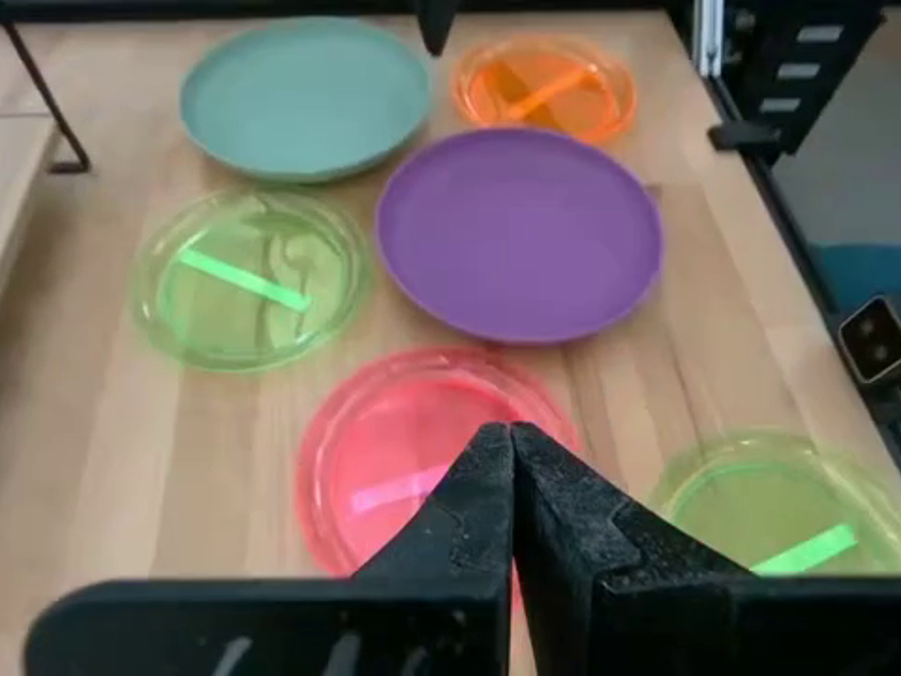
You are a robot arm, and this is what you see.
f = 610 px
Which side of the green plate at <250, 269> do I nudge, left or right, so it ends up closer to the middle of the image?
left
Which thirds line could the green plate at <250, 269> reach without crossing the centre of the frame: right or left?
left
